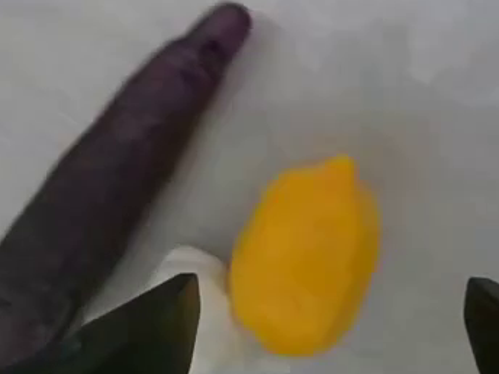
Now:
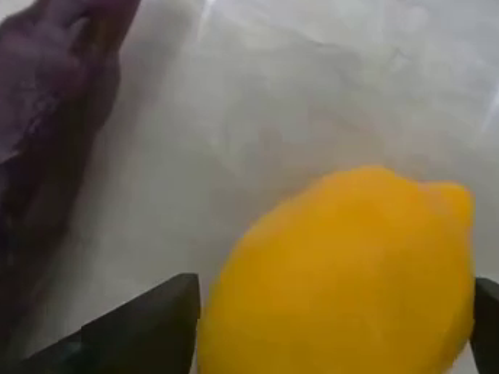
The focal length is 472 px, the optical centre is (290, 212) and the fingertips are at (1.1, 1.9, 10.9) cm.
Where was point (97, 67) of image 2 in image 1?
[215, 75]
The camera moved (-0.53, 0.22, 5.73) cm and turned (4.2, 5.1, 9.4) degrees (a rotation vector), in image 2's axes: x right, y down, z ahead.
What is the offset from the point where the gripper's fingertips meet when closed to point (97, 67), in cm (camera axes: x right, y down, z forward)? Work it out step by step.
Match in image 1: (215, 75)
Lens distortion: small
Corrected for the turn = (215, 75) rotated by (-4.2, -5.1, -9.4) degrees = (154, 127)
Shift in y = 127 − 67 = 60 px
Pixels from centre = 127 − 212 = -85 px
Depth = (focal length × move down − pixels from centre × move ahead) ÷ shift = (472 × 0.22 − (-85) × 5.73) ÷ 60 = (103.84 − (-487.05)) ÷ 60 = 590.89 ÷ 60 = 9.8 cm
Right of the camera = (x − centre x) × depth ÷ focal length = (97 − 290) × 9.8 ÷ 472 = -4.0 cm
Down from the camera = (y − centre y) × depth ÷ focal length = (67 − 212) × 9.8 ÷ 472 = -3.0 cm
Offset = (right, down, depth) − fingertips = (-4.0, -3.0, 9.8) − (1.1, 1.9, 10.9) = (-5.1, -4.9, -1.1) cm
Between the fingers? no
